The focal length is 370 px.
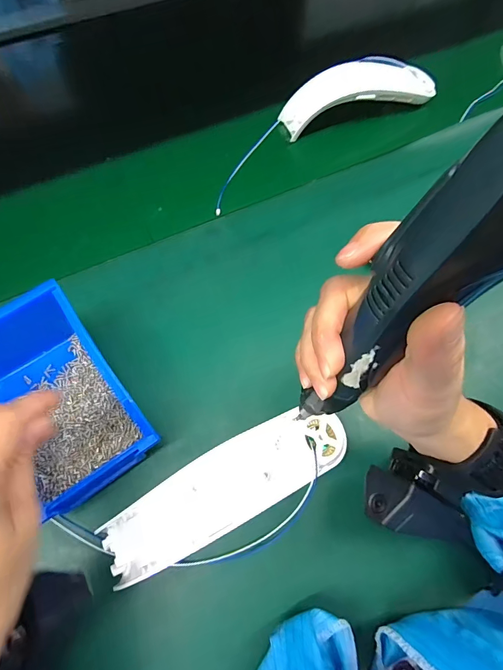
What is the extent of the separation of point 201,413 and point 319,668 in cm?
18.4

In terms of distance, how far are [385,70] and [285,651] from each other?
1.781ft

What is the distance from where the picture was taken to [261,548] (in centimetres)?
28.3

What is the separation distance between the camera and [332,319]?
17.3cm

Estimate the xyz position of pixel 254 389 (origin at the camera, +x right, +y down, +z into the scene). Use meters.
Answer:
(0.003, 0.049, 0.330)

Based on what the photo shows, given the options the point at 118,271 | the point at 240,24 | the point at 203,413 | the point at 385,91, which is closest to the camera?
the point at 203,413

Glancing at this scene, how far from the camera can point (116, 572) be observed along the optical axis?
0.841 feet

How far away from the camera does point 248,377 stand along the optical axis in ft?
1.093

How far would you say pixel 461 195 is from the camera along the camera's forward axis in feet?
0.358

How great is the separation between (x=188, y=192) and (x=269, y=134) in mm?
156

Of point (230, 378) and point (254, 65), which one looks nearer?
point (230, 378)

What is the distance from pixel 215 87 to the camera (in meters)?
1.925

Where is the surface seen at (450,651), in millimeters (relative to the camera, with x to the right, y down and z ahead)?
(110, 174, 203)

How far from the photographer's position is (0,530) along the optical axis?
16.1 cm

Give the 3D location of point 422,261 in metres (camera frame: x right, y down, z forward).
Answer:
(0.058, -0.025, 0.125)

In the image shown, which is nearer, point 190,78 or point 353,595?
point 353,595

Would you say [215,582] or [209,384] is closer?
[215,582]

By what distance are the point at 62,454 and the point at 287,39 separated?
246.0 cm

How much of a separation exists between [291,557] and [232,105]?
2290 mm

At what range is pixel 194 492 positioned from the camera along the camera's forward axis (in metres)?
0.259

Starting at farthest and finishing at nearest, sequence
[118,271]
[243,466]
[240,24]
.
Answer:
1. [240,24]
2. [118,271]
3. [243,466]

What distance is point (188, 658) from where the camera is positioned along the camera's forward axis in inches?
10.17

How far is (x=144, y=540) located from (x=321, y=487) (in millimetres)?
145
